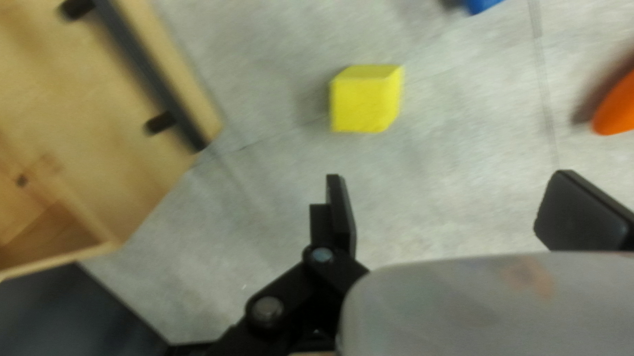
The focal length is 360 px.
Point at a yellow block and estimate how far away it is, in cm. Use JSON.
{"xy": [366, 99], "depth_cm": 24.7}
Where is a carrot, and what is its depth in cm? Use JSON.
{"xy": [617, 109], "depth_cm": 22.1}
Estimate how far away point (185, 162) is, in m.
0.26
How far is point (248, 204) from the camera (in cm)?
37.7
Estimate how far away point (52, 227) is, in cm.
29.0
